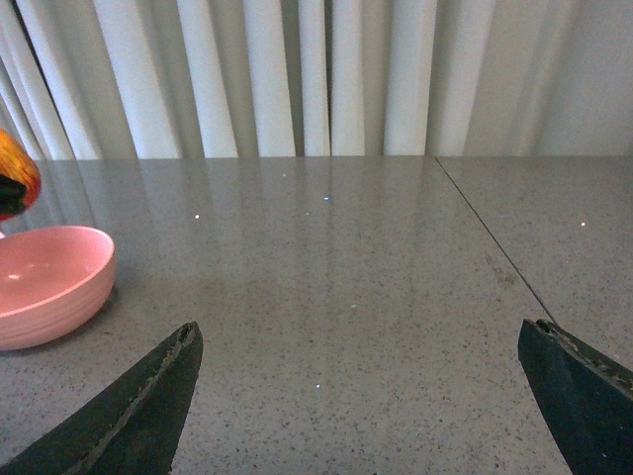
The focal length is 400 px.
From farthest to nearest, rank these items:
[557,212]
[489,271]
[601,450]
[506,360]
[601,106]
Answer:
[601,106]
[557,212]
[489,271]
[506,360]
[601,450]

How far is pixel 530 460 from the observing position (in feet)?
0.752

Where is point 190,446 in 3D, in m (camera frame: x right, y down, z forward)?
(-0.078, 0.125, 0.239)

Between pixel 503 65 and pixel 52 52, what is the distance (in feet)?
2.450

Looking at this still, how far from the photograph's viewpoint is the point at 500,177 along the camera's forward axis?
61.4cm

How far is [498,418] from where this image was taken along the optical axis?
25.3 cm

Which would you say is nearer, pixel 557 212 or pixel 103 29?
pixel 557 212

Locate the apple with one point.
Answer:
(14, 175)

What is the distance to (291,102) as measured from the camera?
68.7cm

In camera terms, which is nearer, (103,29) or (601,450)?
(601,450)

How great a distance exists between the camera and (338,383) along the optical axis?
10.99 inches

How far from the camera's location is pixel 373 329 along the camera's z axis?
325mm

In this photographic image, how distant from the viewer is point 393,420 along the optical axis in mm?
253

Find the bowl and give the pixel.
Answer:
(44, 287)

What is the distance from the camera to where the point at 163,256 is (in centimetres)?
43.0

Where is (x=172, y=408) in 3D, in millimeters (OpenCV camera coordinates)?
(-31, 35, 83)

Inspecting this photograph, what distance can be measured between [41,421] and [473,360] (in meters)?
0.302

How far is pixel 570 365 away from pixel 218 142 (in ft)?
2.311

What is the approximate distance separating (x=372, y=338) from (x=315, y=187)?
0.320 meters
